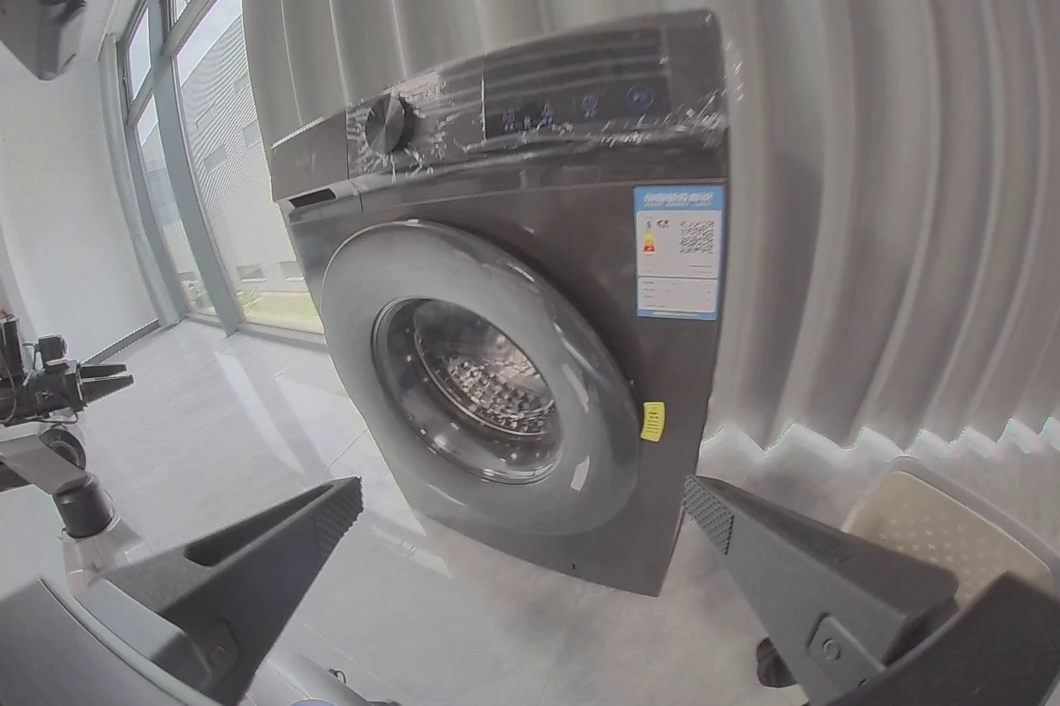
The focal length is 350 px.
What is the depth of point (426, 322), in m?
0.52
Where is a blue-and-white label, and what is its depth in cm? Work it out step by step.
Position in the image: (680, 250)
Endpoints: (636, 252), (722, 252)
Apparent size = 722 - 636 = 86 px
True size ≈ 6.7 cm
Distance from the camera = focal length × true size / apparent size = 350 × 6.7 / 86 = 27.3 cm
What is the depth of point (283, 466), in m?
0.94
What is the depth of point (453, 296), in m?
0.35
